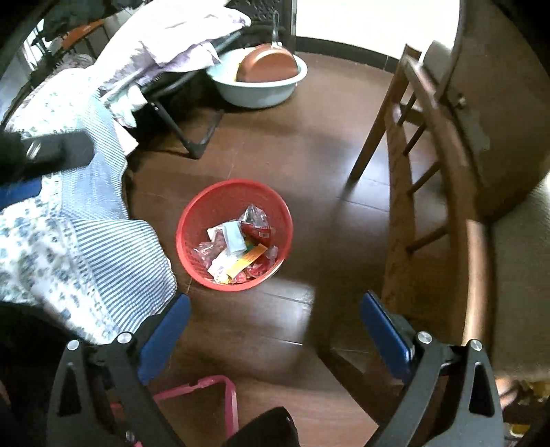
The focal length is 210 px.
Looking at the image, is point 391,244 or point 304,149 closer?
point 391,244

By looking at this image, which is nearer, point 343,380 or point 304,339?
point 343,380

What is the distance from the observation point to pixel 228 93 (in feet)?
2.081

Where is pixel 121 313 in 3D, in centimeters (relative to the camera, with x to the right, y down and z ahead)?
(-21.2, 10.8, 21.9)

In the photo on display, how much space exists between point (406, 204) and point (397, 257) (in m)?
0.072

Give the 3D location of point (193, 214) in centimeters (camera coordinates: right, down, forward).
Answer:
(-15.9, -3.9, 38.3)

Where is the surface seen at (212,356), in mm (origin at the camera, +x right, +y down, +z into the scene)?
(-152, 291, 429)

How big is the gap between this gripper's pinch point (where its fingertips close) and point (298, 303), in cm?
37.5

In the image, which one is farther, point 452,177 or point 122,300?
point 122,300

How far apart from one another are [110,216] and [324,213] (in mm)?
517

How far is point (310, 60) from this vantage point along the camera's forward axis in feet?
2.971

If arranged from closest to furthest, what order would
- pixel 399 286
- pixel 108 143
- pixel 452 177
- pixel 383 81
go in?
pixel 452 177 < pixel 399 286 < pixel 108 143 < pixel 383 81

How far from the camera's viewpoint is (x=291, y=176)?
60.4cm

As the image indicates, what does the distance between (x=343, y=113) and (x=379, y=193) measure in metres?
0.383

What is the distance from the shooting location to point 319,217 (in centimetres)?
55.7

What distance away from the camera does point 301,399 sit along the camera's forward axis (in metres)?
0.391

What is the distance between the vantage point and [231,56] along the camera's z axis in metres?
0.657

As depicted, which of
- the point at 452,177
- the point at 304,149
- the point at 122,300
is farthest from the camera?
the point at 304,149

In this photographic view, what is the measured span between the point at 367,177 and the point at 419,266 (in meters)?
0.494

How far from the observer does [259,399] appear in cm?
39.1

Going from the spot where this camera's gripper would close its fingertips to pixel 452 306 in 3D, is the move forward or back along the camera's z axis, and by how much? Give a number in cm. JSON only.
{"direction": "back", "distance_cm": 1.9}

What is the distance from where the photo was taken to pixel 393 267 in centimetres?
22.7

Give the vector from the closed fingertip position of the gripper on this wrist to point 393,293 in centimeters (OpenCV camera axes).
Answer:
(13.3, 3.1, 8.1)

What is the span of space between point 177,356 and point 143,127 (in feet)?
2.912

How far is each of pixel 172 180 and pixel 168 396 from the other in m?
0.635

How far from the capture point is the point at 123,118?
407mm

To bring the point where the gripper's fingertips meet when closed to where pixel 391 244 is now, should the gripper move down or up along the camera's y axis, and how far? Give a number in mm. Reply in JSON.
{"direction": "up", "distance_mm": 24}
